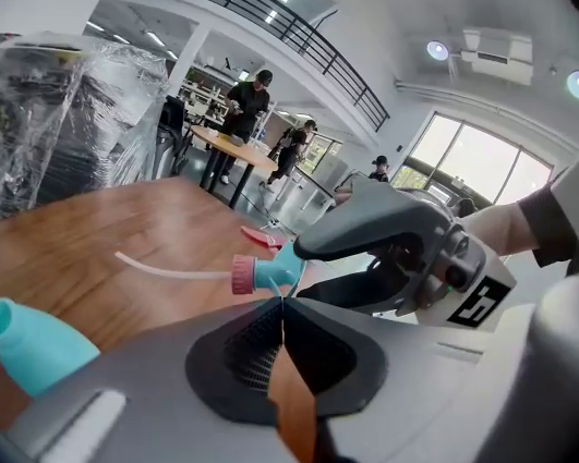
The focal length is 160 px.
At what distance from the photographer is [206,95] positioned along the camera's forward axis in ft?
7.74

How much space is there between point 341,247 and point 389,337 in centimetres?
5.0

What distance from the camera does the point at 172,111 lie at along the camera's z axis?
0.89 metres

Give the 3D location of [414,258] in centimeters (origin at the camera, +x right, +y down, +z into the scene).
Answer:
(9.3, 2.2, 10.7)

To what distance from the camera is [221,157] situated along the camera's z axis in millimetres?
1662

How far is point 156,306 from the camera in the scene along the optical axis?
184 mm

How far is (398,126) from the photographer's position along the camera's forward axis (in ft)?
11.44

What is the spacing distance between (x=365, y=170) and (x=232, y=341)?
4.99m

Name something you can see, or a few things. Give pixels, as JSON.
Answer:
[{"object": "thin pale dip tube", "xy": [184, 275]}]

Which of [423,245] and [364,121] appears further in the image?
[364,121]

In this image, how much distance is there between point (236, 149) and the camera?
4.313ft

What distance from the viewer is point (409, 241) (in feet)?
0.32

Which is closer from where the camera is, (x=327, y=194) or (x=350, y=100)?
(x=327, y=194)

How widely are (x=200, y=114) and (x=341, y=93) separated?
310.3 cm

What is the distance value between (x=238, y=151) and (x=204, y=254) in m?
1.24

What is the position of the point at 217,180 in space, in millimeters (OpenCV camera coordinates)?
(-880, -621, 1848)

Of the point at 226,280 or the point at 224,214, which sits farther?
the point at 224,214

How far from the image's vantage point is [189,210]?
382 mm
